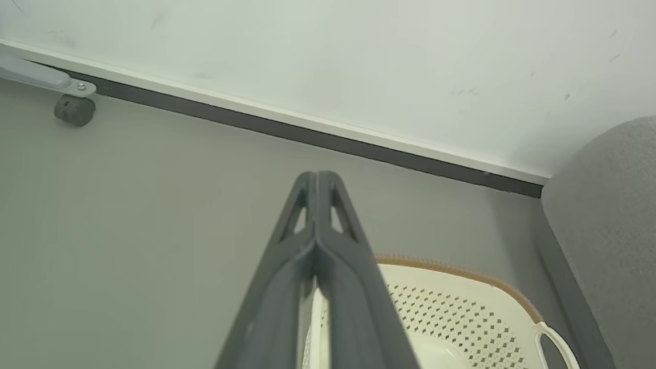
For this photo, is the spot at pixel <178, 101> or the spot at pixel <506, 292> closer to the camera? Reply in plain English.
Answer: The spot at pixel <506, 292>.
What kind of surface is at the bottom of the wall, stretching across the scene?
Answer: A smooth grey floor
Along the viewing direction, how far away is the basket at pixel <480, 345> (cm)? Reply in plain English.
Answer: 57 centimeters or so.
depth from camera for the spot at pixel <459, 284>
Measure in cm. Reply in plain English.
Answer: Depth: 53 centimeters.
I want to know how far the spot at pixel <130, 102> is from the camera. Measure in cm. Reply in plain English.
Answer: The spot at pixel <130, 102> sits about 75 centimeters away.
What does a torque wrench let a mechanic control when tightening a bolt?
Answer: It lets the mechanic control how much turning force is applied to the bolt.
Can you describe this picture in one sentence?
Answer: A grey gripper points over a grey floor toward a white wall, with a cream perforated basket below it and a grey rounded piece of upholstered-looking furniture on the right.
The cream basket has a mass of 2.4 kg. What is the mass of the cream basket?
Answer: 2.4 kg
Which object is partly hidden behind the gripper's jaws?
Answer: The cream perforated basket
